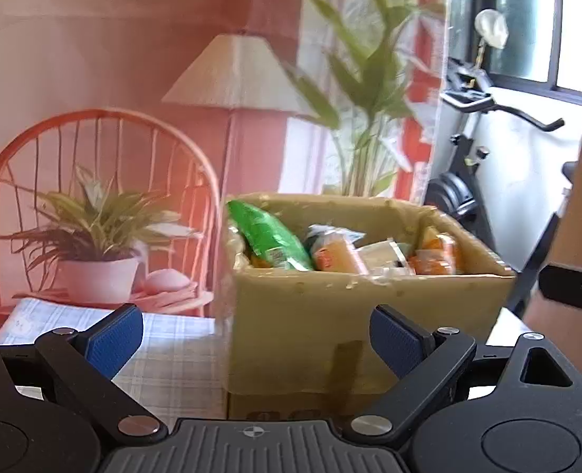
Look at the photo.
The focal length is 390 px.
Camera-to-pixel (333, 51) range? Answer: Depth: 25.5 inches.
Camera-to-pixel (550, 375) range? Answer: Depth: 3.1 inches.
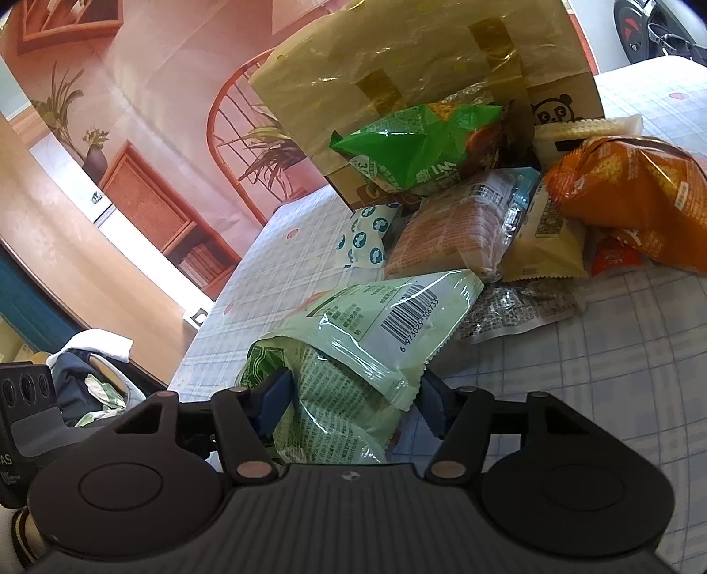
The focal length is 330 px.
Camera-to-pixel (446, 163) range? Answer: Depth: 7.7 inches.
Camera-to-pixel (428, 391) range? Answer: Depth: 4.3 inches.
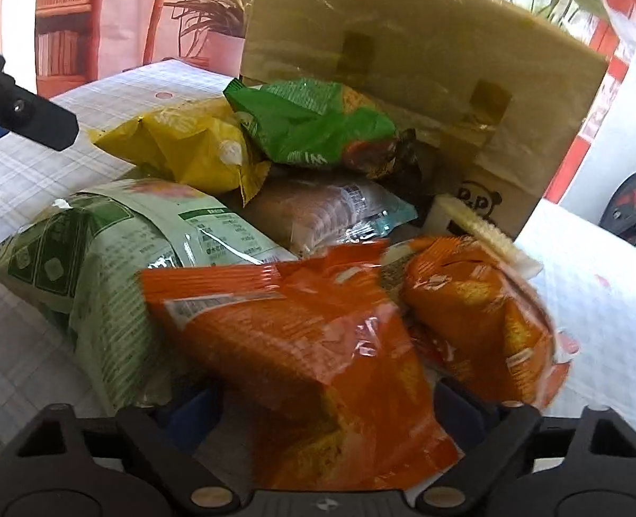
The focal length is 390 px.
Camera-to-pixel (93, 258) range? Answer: Depth: 5.8 inches.
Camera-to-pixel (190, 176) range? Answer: Depth: 9.5 inches.
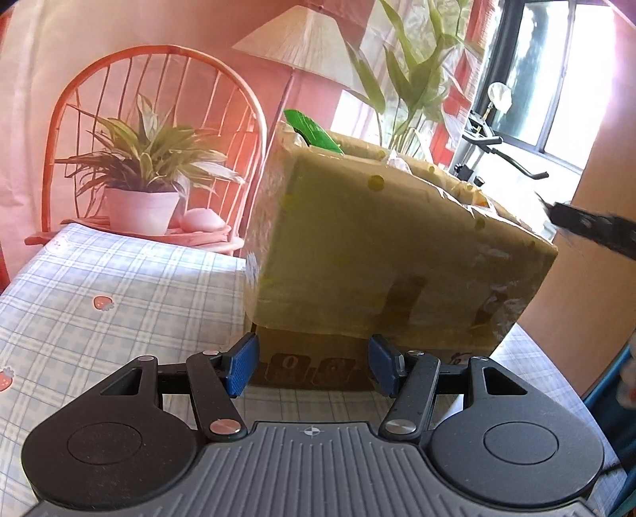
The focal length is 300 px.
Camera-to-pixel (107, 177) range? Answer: Depth: 15.5 inches.
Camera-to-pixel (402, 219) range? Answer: Depth: 7.3 inches.
